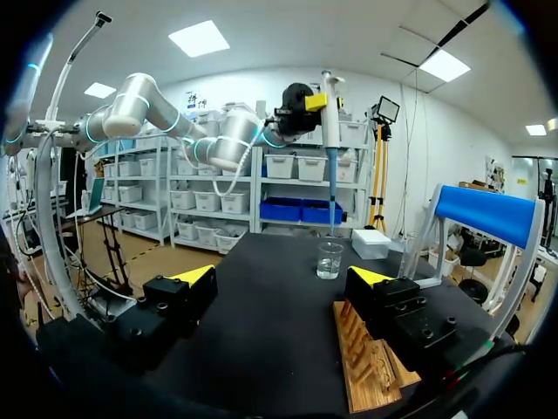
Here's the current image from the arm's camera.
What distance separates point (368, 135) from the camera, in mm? 1701 millimetres.
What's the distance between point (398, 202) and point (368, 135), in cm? 116.1 centimetres.
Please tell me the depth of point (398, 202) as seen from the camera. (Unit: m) 2.265 metres.
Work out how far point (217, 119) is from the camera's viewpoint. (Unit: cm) 187.9 centimetres.
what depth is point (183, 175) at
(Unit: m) 1.982 metres.
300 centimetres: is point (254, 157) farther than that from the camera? No.
